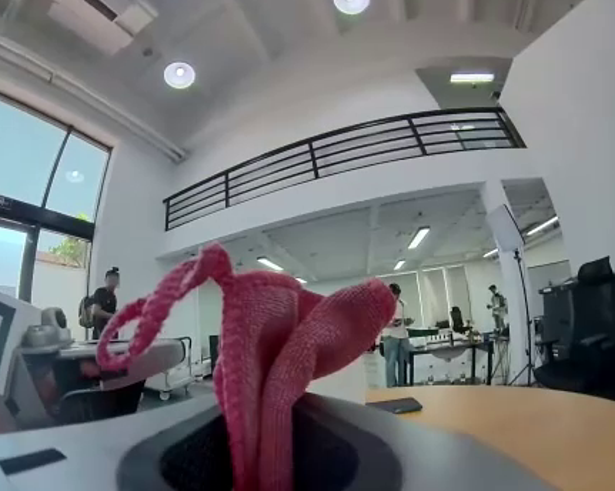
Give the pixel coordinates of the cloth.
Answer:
(274,336)

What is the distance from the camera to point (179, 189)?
4.325m

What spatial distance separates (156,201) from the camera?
4.023 m

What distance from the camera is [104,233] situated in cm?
282.8

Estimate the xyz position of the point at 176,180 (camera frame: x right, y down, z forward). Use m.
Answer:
(-2.993, -1.629, 4.449)

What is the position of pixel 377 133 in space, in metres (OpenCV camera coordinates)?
(1.171, -1.829, 3.439)

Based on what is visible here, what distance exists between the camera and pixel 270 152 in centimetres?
379.9

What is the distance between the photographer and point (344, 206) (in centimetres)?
320.2

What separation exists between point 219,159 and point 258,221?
1919mm

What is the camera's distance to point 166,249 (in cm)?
390.1

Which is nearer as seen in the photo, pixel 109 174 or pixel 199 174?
pixel 109 174

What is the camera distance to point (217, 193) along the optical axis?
382.9 cm

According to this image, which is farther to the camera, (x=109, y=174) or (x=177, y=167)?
(x=177, y=167)

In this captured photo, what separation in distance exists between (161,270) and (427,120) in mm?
5702

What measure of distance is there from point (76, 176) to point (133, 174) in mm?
1171

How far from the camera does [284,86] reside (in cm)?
424.4

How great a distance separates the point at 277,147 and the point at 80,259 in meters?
4.116
